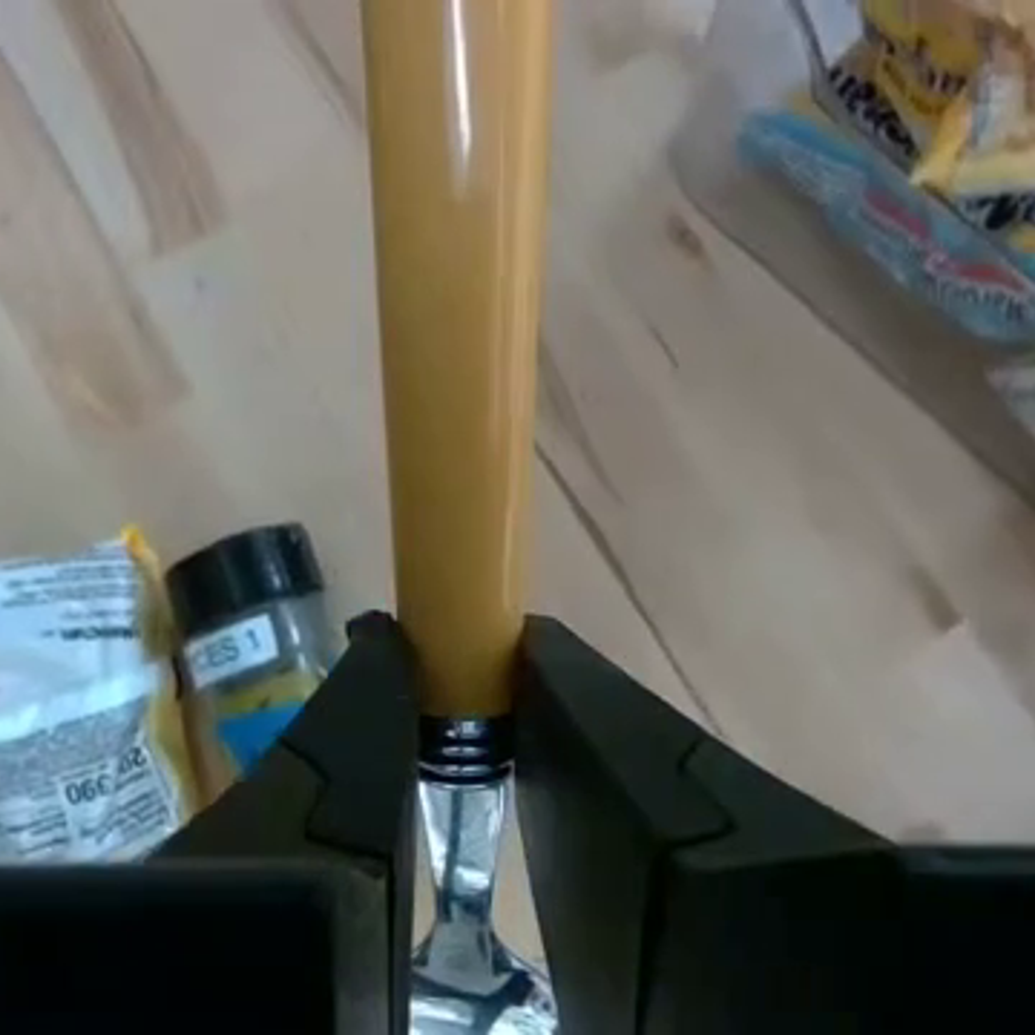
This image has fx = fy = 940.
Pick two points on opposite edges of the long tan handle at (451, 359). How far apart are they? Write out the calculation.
True span ≈ 1.5 cm
Opposite edges: (383, 359), (533, 359)
Apparent span = 533 - 383 = 150 px
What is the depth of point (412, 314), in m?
0.093
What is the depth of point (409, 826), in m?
0.064
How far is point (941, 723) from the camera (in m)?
0.287
